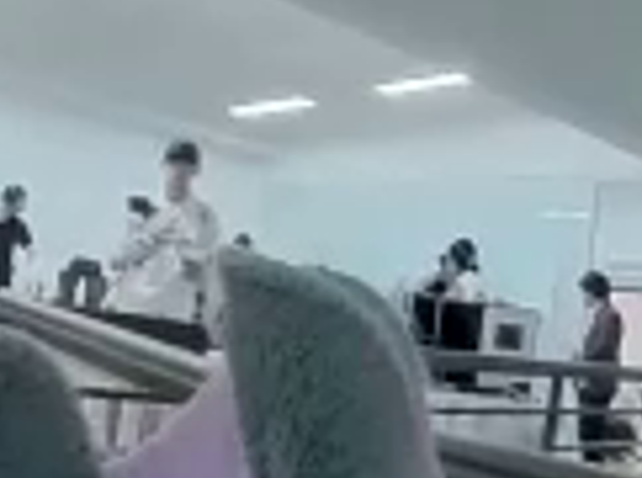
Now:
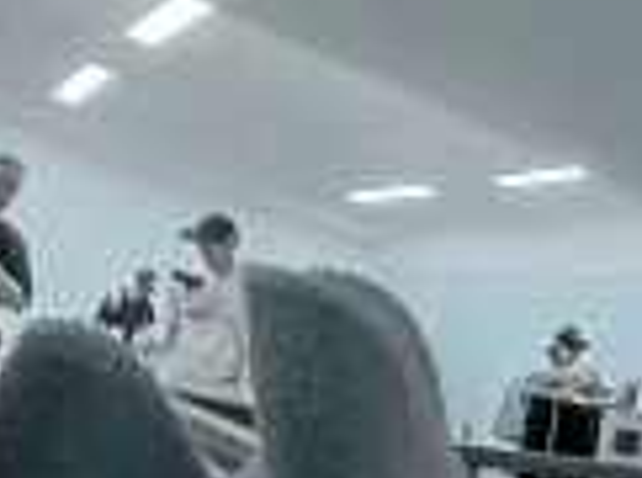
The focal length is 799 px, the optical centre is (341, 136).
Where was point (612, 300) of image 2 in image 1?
[494, 204]
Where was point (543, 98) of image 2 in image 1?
[416, 4]
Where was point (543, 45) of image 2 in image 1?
out of view
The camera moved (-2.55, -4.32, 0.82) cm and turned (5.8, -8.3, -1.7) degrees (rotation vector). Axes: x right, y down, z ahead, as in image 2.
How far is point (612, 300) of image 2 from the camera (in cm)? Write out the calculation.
Match in image 1: (494, 204)
Lens distortion: too large to triangulate
Estimated depth ≈ 544.7 cm
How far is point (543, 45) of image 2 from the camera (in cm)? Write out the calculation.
Match in image 1: out of view, so can't triangulate
Estimated depth ≈ 299.8 cm
